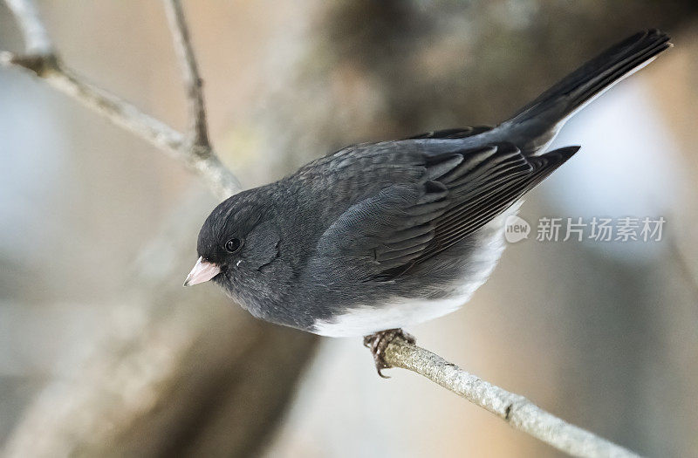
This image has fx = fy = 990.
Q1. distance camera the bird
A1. Approximately 27.6 centimetres.

